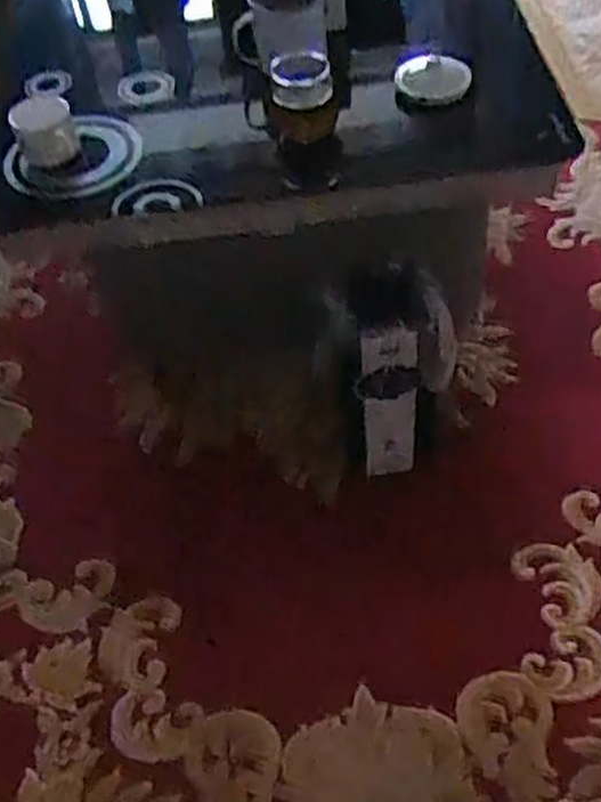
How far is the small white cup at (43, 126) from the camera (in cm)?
107.8
